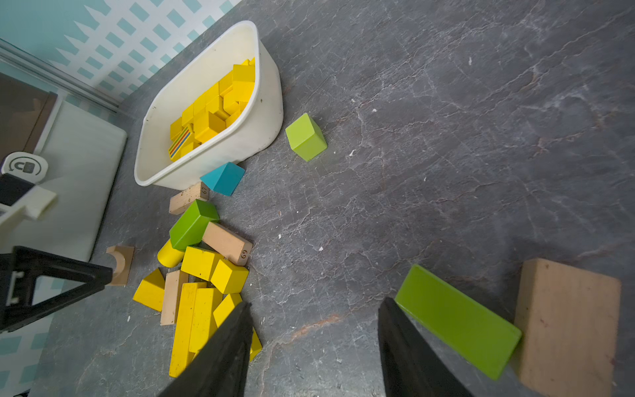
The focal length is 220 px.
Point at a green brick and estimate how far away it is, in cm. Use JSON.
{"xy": [188, 229], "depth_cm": 28.5}
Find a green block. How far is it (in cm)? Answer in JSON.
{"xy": [477, 332], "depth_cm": 12.3}
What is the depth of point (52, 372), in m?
0.421
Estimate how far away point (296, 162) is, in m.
0.263
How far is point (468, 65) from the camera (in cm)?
19.6
